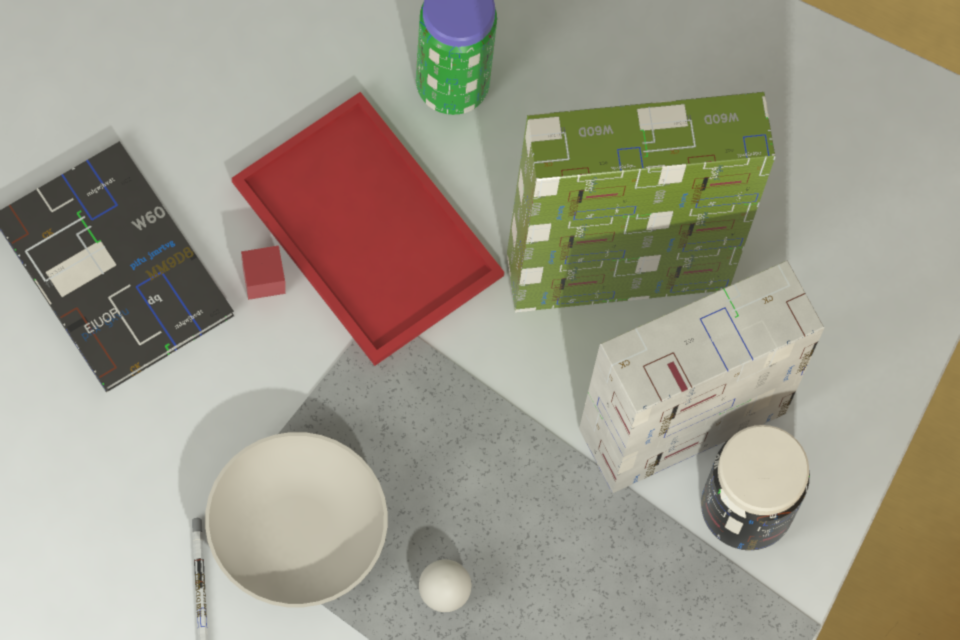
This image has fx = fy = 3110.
[request] How far is the spot at pixel (x=424, y=150) from me, looking through this camera? Tell me briefly.
[reply] I'd estimate 8.8 feet.
[request] How far is the spot at pixel (x=123, y=229) from me, looking through this camera? Tell me briefly.
[reply] About 8.6 feet from the camera.
[request] How far into the scene is the cube at pixel (x=263, y=272), counting from the camera? Tell me briefly.
[reply] Depth: 8.5 feet.
[request] Estimate depth: the spot at pixel (x=350, y=164). Tell me briefly.
[reply] About 8.8 feet from the camera.
[request] Give me the direct distance from the spot at pixel (x=350, y=164) to the box at pixel (x=698, y=375). Tell me briefly.
[reply] Roughly 1.4 feet in a straight line.
